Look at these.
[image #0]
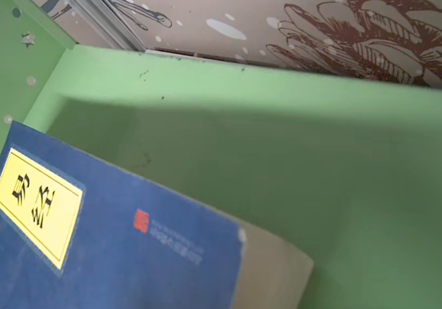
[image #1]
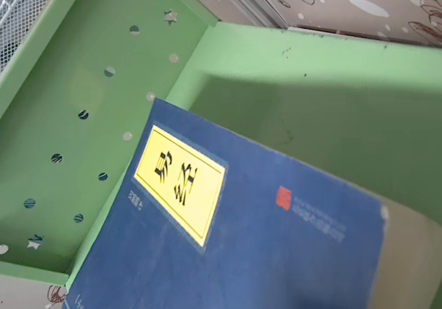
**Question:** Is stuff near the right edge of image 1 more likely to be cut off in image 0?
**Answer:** no

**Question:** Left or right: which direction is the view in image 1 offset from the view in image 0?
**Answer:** left

